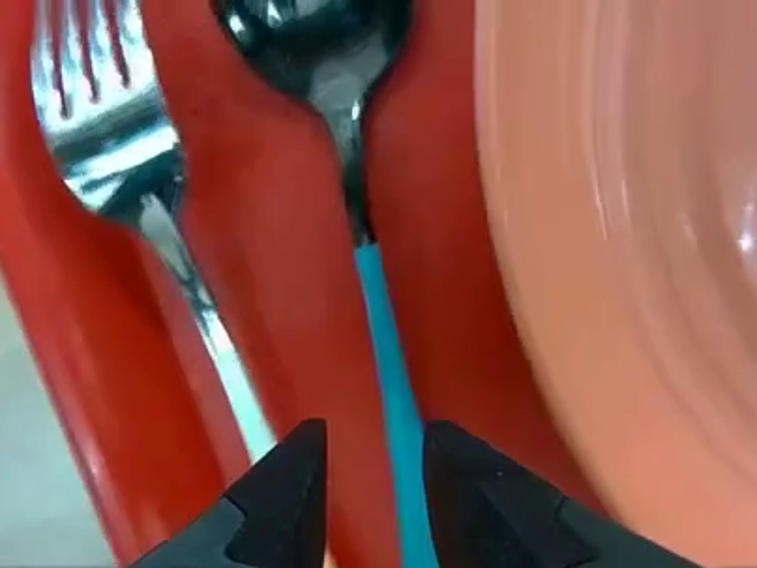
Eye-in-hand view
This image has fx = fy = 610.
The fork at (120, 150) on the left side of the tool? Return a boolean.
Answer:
True
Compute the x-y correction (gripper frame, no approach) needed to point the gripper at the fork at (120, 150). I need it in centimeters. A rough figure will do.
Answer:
5 cm to the left; 5 cm up
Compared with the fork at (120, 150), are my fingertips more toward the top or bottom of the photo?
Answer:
Bottom
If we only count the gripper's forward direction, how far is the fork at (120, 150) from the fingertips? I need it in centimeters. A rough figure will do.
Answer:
3 cm
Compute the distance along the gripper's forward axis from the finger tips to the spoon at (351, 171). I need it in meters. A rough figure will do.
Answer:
0.04 m
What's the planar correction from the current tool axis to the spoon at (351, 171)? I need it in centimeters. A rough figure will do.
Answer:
1 cm to the left; 5 cm up
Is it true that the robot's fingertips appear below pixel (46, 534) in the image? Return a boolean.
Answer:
False
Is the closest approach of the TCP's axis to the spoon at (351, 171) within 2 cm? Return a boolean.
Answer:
False
